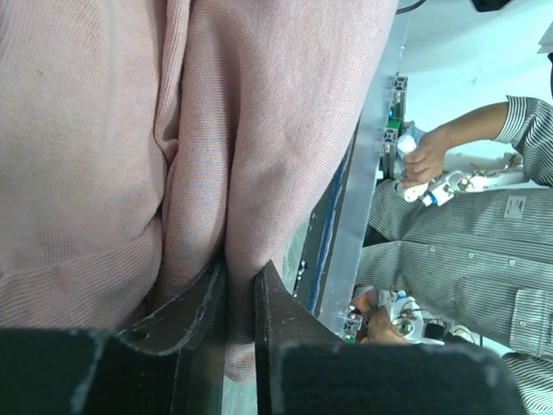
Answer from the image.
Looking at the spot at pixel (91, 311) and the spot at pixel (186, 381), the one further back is the spot at pixel (91, 311).
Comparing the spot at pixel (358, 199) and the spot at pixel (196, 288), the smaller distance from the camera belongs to the spot at pixel (196, 288).
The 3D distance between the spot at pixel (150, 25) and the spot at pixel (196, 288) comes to 0.074 m.
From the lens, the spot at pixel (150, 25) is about 0.109 m away.
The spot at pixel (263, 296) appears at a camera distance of 0.101 m.
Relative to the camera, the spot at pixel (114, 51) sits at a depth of 0.096 m.
